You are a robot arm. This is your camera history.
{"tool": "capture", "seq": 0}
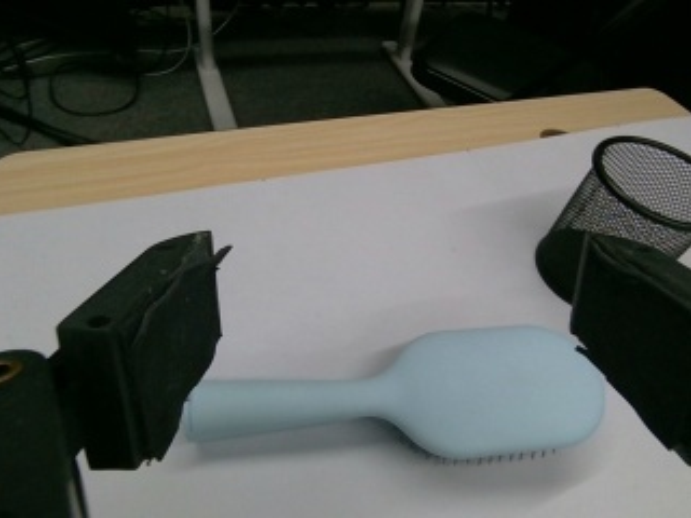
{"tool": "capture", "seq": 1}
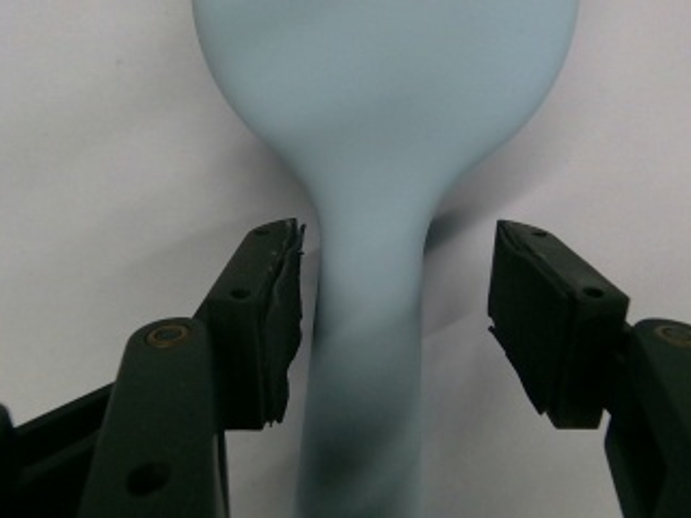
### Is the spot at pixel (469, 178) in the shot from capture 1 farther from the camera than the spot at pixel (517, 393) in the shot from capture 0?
No.

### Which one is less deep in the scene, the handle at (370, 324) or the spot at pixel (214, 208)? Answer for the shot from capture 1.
The handle at (370, 324).

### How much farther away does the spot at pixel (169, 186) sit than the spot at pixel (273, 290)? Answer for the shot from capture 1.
42 mm.

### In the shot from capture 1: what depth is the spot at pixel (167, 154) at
121 mm.

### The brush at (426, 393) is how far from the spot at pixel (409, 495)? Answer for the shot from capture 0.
54 mm.

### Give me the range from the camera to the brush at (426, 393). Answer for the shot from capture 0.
241 mm.

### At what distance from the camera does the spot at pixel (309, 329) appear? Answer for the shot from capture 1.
111 mm.

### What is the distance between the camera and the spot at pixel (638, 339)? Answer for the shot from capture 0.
79 mm.

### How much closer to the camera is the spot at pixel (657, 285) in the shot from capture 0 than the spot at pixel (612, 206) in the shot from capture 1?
41 mm.

